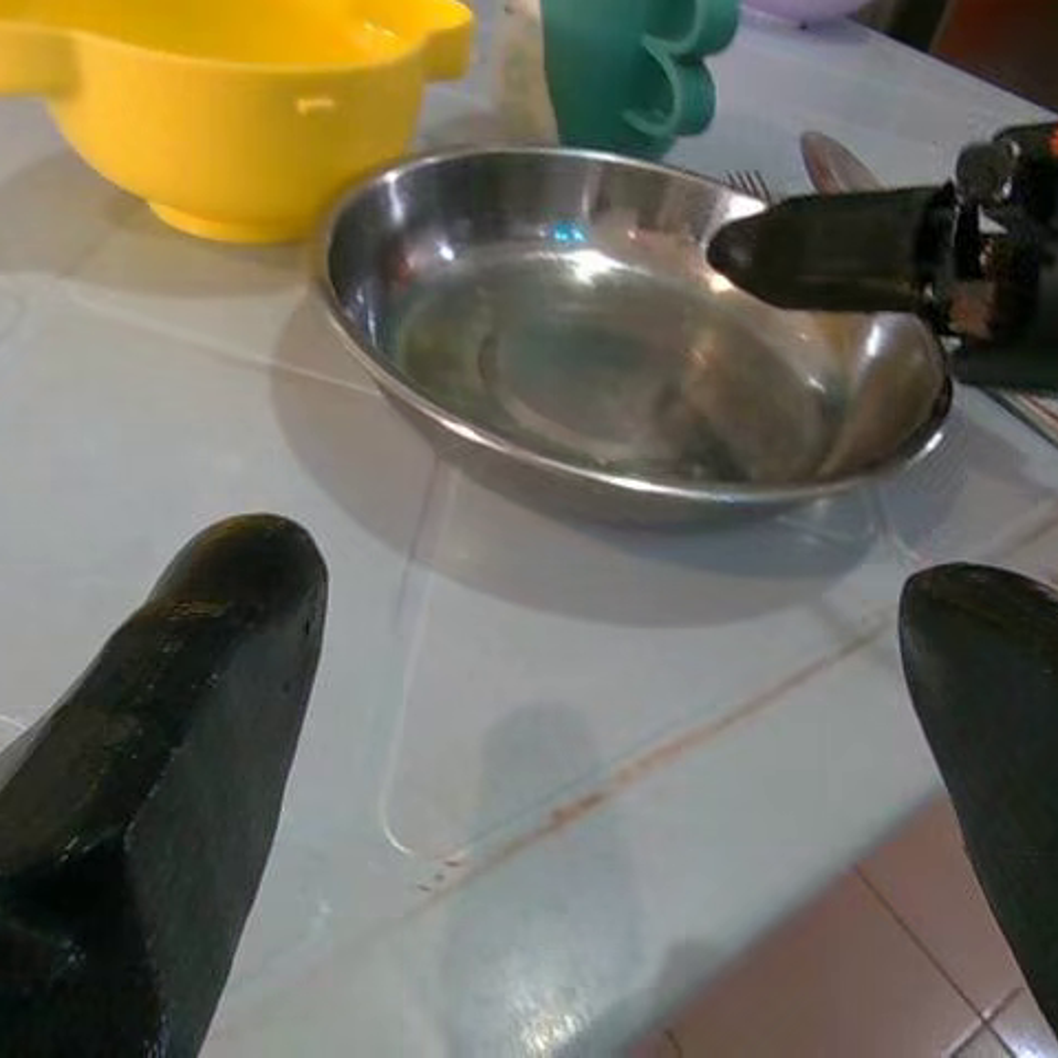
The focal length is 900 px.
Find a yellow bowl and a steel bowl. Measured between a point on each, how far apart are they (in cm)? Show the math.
Yellow bowl: at (232, 111), depth ≈ 22.1 cm
Steel bowl: at (527, 296), depth ≈ 26.9 cm
Gap across the image ≈ 8.0 cm
Depth gap = 26.9 - 22.1 = 4.8 cm
Total distance = sqrt(gap across the image^2 + depth gap^2) = sqrt(8.0^2 + 4.8^2) = 9.3 cm
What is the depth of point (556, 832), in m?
0.158
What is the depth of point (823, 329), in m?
0.268
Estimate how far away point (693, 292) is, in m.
0.282
